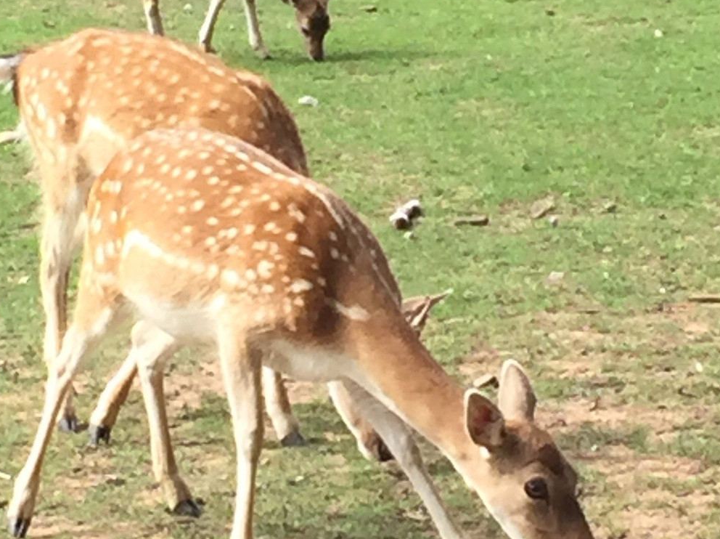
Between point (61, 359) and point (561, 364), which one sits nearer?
point (61, 359)

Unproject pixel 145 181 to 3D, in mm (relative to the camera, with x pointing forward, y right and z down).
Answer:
(4921, -624, -255)

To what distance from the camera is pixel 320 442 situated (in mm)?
5740

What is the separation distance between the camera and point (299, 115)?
10.3m

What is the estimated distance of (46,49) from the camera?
6072mm

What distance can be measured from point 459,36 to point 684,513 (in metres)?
7.76

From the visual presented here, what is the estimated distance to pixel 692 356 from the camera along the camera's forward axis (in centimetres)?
638

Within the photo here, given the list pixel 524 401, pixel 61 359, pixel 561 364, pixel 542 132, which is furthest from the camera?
pixel 542 132

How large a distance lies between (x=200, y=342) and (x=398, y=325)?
27.5 inches

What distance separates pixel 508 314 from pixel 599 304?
15.6 inches

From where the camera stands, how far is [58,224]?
5.84 meters

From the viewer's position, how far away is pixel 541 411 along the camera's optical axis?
19.4 ft

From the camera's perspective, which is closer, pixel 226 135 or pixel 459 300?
pixel 226 135

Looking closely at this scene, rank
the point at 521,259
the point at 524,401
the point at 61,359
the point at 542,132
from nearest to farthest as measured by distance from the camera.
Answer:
the point at 524,401 → the point at 61,359 → the point at 521,259 → the point at 542,132

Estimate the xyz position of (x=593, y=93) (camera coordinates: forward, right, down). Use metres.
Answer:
(10.58, 1.46, -1.10)

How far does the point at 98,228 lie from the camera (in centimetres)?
502

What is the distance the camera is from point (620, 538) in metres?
5.02

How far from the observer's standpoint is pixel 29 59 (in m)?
6.07

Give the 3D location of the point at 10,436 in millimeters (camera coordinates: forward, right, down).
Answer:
(5756, -1190, 567)

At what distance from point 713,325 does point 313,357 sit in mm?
2642

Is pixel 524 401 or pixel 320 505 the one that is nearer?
pixel 524 401

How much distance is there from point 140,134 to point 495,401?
1.51m

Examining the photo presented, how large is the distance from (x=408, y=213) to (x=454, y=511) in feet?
10.1
